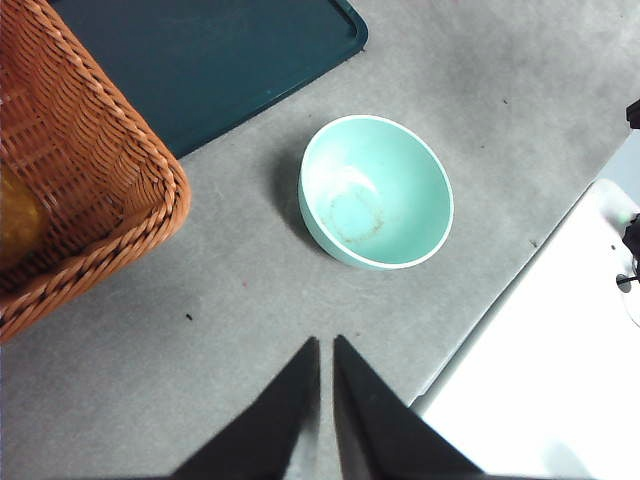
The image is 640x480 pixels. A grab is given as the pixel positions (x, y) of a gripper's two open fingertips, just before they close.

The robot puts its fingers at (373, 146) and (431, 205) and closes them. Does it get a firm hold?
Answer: No

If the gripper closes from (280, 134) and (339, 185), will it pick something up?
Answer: Yes

